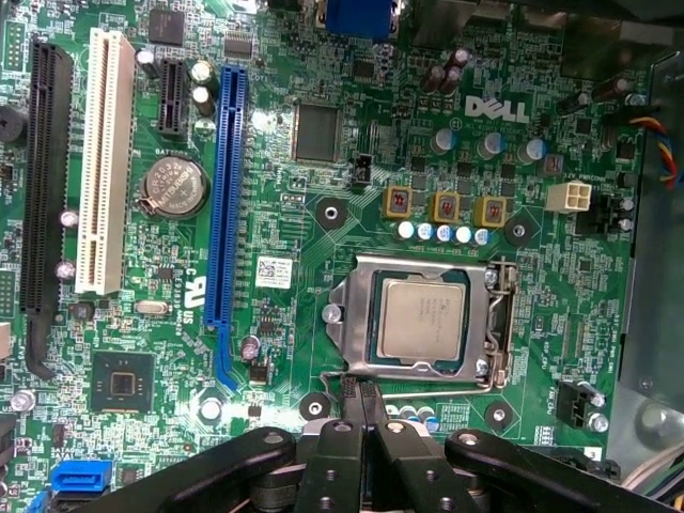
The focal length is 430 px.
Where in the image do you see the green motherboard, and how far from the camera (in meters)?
[279, 214], 0.159 meters

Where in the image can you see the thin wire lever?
(436,393)

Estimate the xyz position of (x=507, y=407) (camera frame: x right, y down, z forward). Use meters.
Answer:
(0.068, 0.059, 0.172)

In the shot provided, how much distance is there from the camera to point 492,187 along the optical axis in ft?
0.547

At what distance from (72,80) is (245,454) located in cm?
14.0

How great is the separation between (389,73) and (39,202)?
13.2cm

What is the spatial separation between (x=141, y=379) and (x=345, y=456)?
96 millimetres

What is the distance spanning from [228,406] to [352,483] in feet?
0.293

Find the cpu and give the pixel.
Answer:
(419,322)

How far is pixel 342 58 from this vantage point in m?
0.158

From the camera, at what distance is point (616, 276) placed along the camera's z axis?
0.174 metres

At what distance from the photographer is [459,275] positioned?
0.536ft

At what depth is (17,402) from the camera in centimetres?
15.0

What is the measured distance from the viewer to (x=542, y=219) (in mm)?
170

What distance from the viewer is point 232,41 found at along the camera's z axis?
154 millimetres

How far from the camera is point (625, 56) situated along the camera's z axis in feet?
0.504

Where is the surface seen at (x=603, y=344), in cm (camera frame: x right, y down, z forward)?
(11.0, 3.4, 17.6)
